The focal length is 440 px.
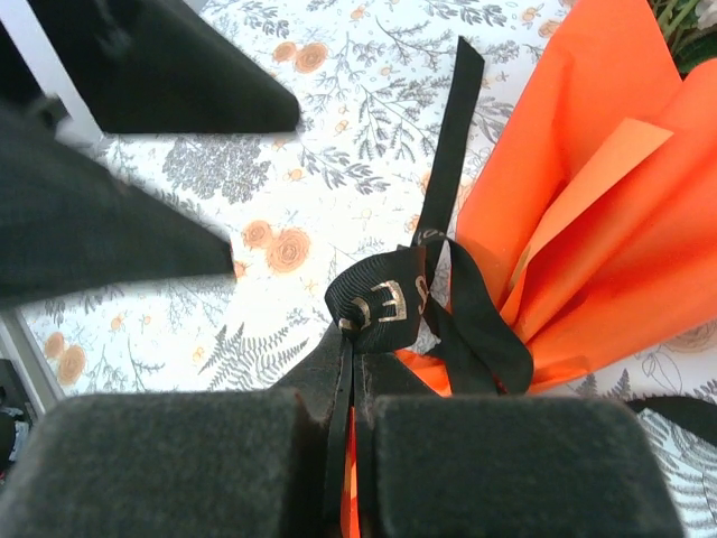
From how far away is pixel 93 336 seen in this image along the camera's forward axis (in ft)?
1.482

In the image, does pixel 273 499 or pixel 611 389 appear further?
pixel 611 389

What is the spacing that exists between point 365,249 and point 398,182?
64 mm

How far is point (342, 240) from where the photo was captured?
0.374 m

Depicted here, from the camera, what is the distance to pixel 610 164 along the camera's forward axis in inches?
7.94

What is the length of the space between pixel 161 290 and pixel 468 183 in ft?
1.014

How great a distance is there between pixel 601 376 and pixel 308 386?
0.806ft

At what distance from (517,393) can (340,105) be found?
12.45 inches

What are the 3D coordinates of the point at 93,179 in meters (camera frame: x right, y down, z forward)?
(-0.051, -0.017, 0.083)

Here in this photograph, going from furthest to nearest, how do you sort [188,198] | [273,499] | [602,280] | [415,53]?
[188,198] → [415,53] → [602,280] → [273,499]

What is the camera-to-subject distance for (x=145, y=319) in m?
0.431

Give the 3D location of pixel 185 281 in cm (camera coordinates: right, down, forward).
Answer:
(-4.0, 0.3, 10.0)

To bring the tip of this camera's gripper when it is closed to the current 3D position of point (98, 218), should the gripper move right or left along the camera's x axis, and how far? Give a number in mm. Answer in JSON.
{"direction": "left", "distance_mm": 50}

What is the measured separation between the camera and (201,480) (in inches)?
1.19

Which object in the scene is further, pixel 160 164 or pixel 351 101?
pixel 160 164

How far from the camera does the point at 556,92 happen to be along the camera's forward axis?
0.258m

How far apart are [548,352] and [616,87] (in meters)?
0.156

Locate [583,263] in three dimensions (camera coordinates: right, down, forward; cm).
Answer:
(11.1, -0.2, 21.8)

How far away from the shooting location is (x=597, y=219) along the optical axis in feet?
0.697

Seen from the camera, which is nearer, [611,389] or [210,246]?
[210,246]

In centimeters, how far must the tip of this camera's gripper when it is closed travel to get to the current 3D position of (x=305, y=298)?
22.3

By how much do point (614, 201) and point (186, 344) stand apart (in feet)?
1.163

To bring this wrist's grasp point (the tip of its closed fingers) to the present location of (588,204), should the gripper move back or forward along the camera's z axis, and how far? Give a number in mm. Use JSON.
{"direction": "forward", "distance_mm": 43}

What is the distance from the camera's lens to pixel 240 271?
1.327 feet

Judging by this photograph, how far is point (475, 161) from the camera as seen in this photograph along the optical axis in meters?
0.350

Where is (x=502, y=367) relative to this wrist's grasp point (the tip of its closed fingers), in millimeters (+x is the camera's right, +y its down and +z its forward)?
(76, 33, 81)

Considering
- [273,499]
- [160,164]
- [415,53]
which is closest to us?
[273,499]
